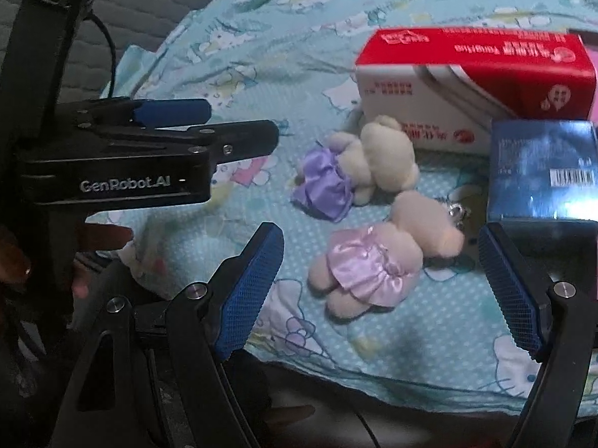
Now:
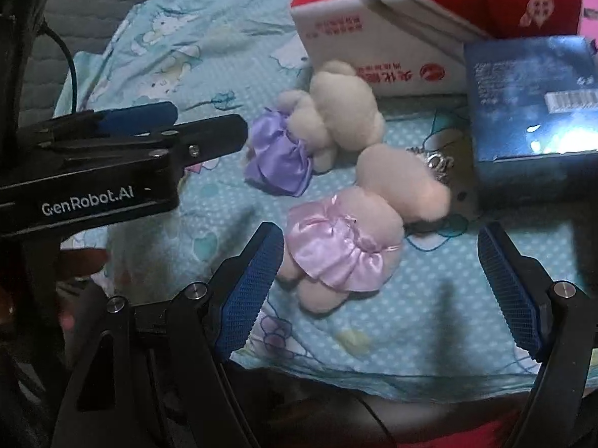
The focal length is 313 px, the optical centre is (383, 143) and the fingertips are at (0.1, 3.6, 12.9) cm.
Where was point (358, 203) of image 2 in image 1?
[389, 236]
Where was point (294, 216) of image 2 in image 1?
[335, 239]
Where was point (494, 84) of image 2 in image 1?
[511, 157]
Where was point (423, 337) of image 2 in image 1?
[424, 350]
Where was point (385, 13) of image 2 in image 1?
[432, 84]
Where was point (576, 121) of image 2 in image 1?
[570, 194]
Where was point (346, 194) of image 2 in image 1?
[380, 227]
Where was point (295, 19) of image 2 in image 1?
[357, 75]
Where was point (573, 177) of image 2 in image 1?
[565, 238]
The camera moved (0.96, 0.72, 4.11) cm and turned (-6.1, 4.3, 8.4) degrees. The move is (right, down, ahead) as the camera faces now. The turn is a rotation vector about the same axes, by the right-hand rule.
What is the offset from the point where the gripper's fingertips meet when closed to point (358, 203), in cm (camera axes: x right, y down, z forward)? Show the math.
Same point in image 1: (389, 236)
Lens distortion: too large to triangulate
Depth by eye ≈ 15.8 cm
Right of the camera = (x - centre x) * depth / focal length = (358 - 383) * 15.8 / 313 = -1.3 cm
Down from the camera = (y - centre y) * depth / focal length = (203 - 143) * 15.8 / 313 = 3.0 cm
Offset = (right, down, depth) - fingertips = (-1.3, 3.0, 15.8) - (0.1, 3.6, 12.9) = (-1.4, -0.6, 2.9) cm
Is that point where the fingertips would close? no
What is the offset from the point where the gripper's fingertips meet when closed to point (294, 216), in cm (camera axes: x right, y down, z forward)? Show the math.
Same point in image 1: (335, 239)
Lens distortion: too large to triangulate
Depth by eye ≈ 16.2 cm
Right of the camera ≈ -4.9 cm
Down from the camera ≈ 4.0 cm
Offset = (right, down, depth) - fingertips = (-4.9, 4.0, 16.2) - (0.1, 3.6, 12.9) = (-5.0, 0.4, 3.3) cm
Is that point where the fingertips would close? no
